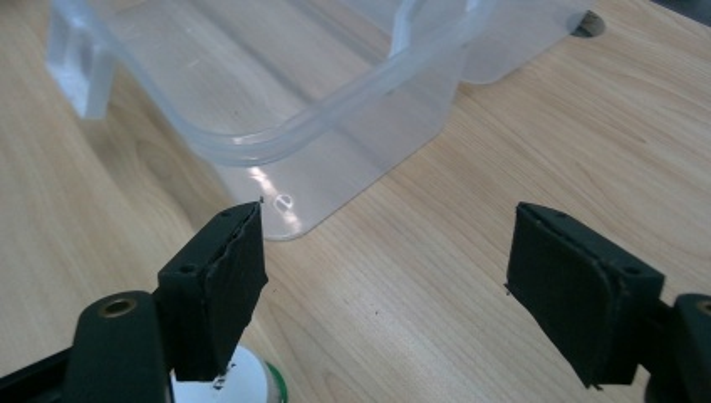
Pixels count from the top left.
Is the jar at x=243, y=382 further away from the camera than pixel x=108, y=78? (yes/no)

No

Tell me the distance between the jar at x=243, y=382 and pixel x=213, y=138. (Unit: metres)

About 0.097m

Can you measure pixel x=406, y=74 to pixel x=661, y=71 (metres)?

About 0.290m

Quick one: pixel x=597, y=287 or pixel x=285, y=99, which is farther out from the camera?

Pixel x=285, y=99

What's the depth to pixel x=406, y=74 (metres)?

About 0.177m

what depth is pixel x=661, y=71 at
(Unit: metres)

About 0.320m

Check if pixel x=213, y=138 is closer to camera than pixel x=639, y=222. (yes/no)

Yes

